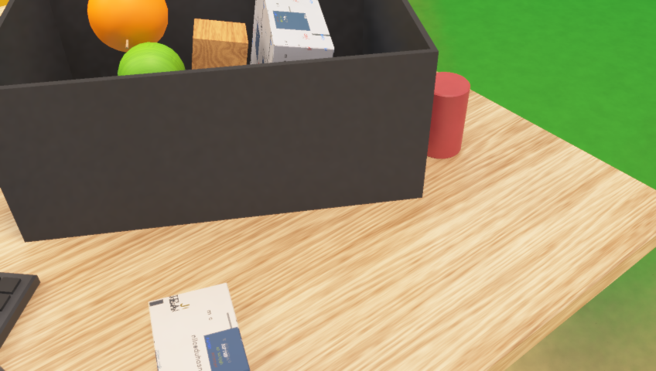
the block at column 219, row 44 depth estimate (cm)	62.9
the cylinder at column 448, row 115 depth estimate (cm)	67.6
the point at column 179, row 158 depth from viewpoint (cm)	58.4
estimated depth of the point at column 242, row 54 (cm)	63.8
camera-to-point at column 314, row 308 distance (cm)	55.4
sensor-to-point at column 83, row 307 distance (cm)	55.7
